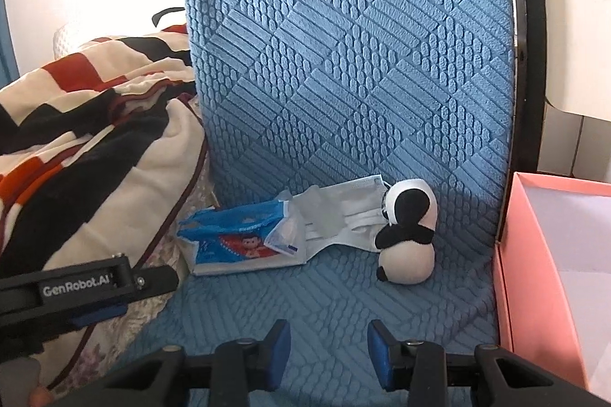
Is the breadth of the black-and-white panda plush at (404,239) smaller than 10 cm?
yes

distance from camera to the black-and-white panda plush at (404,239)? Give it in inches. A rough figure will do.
13

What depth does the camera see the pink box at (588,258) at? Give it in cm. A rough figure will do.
31

